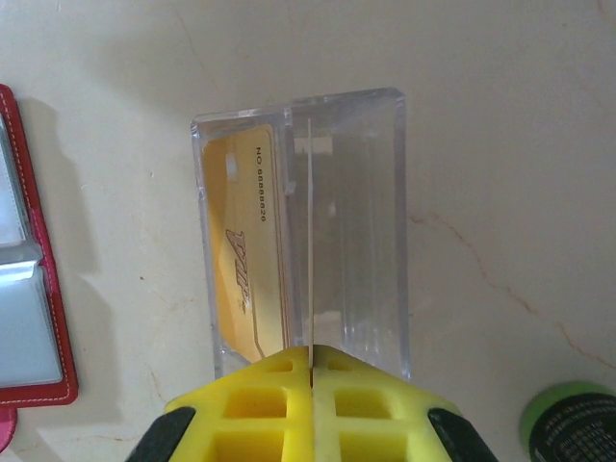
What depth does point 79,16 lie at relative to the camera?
16.8 cm

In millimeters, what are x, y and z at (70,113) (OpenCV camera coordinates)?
(-110, -55, 175)

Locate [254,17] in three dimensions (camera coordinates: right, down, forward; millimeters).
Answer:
(-22, -91, 161)

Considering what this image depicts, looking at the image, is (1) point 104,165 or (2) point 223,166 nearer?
(2) point 223,166

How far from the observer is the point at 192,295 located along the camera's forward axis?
18.1cm

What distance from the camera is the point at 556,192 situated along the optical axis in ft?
0.519

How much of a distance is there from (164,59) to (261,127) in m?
0.082

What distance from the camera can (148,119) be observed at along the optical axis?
0.563 feet

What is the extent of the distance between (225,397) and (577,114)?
0.171 meters

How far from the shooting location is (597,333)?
0.540ft

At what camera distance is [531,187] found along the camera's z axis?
0.159m

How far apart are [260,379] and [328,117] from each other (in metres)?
0.117

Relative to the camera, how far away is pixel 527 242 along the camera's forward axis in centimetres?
16.2

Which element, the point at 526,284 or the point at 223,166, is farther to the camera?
the point at 526,284

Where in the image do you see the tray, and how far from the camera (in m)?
(373, 193), 0.163 m

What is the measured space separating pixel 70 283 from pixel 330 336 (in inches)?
5.17

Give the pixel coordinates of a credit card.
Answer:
[310, 231]

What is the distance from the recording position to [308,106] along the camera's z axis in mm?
161

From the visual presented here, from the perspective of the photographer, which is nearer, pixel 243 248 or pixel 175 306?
pixel 243 248
